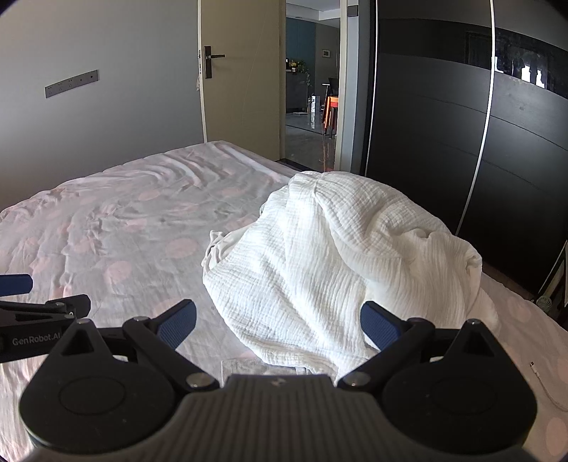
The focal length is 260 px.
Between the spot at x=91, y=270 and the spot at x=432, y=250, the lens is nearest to the spot at x=432, y=250.
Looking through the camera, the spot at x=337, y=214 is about 0.355m away.
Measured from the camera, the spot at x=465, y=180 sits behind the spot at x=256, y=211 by 0.501m.
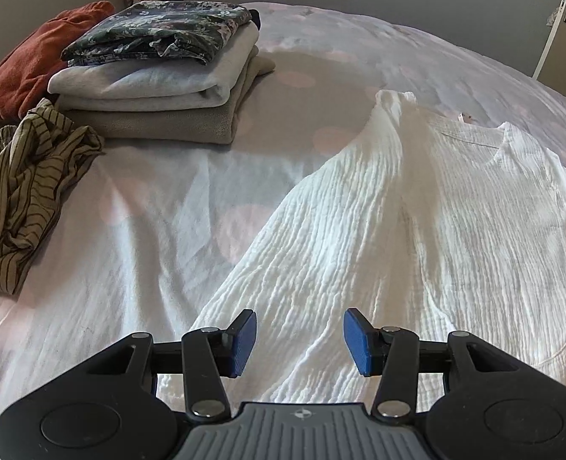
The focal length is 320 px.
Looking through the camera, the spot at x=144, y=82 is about 0.319m away.
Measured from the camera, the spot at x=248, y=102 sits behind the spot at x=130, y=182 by 0.111m.
